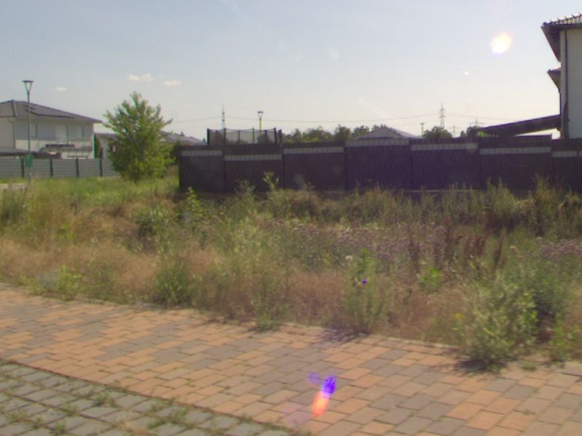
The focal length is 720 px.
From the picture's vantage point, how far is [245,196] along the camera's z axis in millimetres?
27015

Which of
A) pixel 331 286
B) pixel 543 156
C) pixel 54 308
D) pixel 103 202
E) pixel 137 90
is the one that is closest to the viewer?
pixel 331 286

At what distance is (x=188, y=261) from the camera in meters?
8.26

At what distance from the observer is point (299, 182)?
27368mm

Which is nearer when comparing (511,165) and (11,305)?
(11,305)

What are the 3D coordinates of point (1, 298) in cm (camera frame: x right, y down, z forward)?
(-303, 80, 832)

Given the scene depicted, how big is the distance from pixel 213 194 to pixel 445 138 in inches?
363

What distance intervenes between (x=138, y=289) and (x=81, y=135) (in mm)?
73393

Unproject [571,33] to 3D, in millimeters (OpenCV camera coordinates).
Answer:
(10805, -6850, 26016)

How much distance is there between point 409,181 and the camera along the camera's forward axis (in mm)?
25462

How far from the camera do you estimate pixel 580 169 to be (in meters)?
23.0

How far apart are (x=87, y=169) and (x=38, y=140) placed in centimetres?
1982

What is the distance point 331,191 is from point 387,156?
253cm

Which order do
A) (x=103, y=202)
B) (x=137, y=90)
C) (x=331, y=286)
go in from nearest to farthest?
(x=331, y=286), (x=103, y=202), (x=137, y=90)

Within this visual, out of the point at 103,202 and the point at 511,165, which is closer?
the point at 511,165

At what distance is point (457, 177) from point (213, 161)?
9812mm

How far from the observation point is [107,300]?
305 inches

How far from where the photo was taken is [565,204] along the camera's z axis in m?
21.7

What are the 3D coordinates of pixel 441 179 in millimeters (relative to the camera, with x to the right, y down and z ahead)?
(5360, -1305, 25072)

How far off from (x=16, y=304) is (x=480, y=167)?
19.2m

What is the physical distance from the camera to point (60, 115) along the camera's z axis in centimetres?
7532

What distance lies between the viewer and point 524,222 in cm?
2160

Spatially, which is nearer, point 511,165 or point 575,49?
point 511,165
